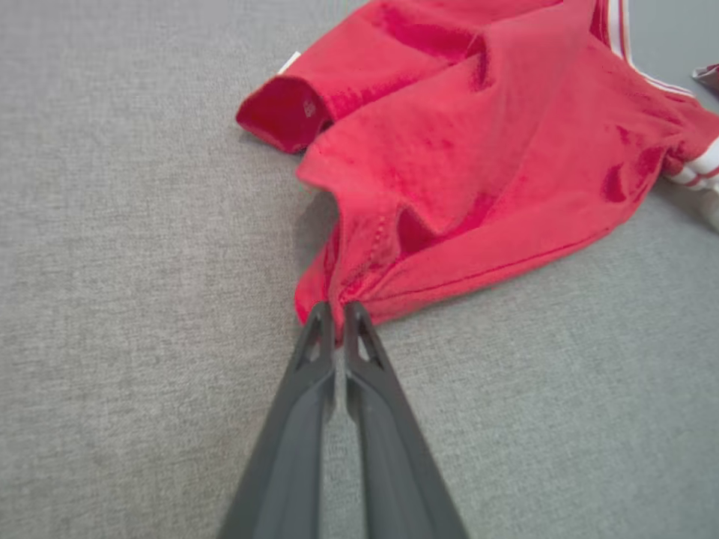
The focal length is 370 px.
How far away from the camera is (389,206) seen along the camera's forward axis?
11.6cm

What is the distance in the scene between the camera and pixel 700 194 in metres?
0.23

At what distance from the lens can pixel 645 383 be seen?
170mm

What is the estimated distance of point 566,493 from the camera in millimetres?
139

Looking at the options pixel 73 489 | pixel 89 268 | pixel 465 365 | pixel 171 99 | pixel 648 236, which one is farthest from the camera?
pixel 648 236

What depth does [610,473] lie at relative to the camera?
14.7cm

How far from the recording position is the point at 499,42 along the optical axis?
151mm

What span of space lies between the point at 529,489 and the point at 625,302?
11.0 centimetres

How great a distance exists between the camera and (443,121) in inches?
5.14

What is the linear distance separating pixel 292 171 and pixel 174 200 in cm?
5.2

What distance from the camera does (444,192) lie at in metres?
0.13

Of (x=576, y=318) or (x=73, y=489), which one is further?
(x=576, y=318)

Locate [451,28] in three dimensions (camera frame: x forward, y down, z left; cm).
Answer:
(19.9, -13.3, -5.1)

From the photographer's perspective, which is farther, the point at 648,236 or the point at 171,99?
the point at 648,236

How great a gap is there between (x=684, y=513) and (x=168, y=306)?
221mm

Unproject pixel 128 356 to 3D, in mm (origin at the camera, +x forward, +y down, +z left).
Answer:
(118, 29, 75)

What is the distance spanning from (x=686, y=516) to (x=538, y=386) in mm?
82

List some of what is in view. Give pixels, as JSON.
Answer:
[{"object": "red hem", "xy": [336, 299]}]
